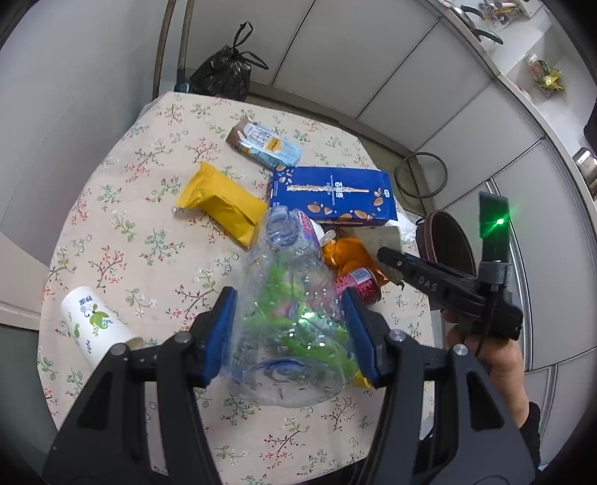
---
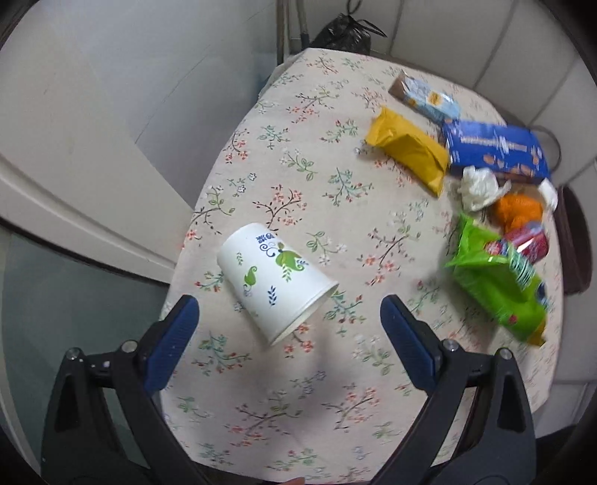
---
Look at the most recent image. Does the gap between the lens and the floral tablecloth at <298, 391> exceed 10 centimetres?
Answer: Yep
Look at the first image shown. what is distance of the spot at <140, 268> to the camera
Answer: Maybe 22.8 centimetres.
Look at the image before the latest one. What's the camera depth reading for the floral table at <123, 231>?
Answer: It's 23.2 centimetres away.
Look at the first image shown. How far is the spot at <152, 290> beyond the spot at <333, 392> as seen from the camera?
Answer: Looks like 14.4 centimetres.
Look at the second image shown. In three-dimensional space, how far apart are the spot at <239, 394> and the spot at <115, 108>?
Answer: Roughly 33.2 centimetres.
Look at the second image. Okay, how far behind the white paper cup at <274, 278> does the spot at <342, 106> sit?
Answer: Something like 12.0 centimetres.
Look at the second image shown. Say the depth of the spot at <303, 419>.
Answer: Its depth is about 16.5 centimetres.
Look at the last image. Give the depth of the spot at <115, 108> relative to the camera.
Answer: Estimated at 17.5 centimetres.
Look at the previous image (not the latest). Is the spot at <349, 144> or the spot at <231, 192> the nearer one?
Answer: The spot at <231, 192> is nearer.
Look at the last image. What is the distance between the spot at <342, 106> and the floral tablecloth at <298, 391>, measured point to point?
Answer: ~33.7 centimetres
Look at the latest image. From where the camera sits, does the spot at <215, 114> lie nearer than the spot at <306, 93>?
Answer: Nope
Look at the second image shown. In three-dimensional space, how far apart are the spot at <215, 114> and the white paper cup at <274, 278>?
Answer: Roughly 40.4 centimetres in a straight line.
